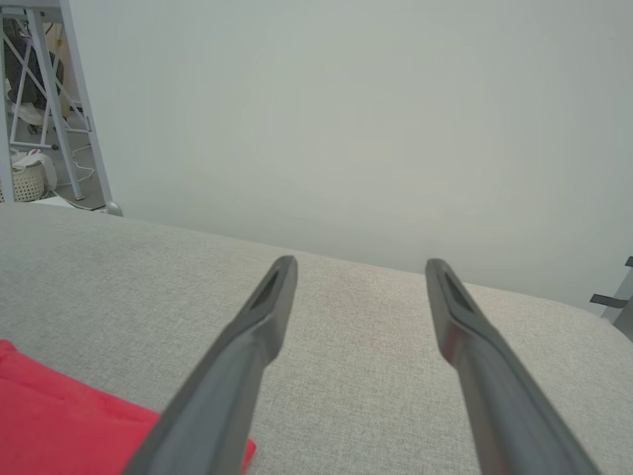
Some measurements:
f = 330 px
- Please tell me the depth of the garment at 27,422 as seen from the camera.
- 23.4 centimetres
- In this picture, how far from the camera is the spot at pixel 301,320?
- 34.0 centimetres
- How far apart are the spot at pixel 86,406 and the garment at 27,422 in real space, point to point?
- 3.7 centimetres
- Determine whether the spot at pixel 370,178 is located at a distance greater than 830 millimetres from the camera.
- no
